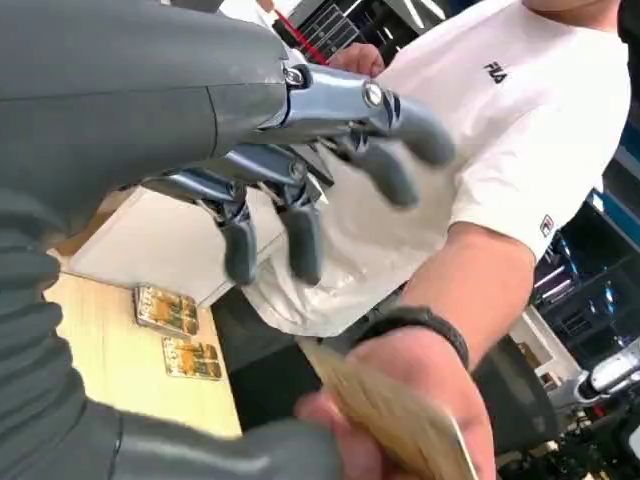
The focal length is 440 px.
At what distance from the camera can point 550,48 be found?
19.74 inches

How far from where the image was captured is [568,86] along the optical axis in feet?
1.574

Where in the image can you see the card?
(400, 421)

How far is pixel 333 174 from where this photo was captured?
0.632m

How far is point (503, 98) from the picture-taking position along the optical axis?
0.503m

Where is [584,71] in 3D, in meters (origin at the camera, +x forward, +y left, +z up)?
(0.484, -0.307, 0.196)

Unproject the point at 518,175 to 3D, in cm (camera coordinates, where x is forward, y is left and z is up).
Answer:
(41.8, -19.6, 6.4)

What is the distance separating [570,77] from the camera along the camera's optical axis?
48.3 cm

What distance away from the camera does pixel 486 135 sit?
1.669 ft

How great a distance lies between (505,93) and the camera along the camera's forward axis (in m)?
0.503

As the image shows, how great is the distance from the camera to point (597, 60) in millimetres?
489
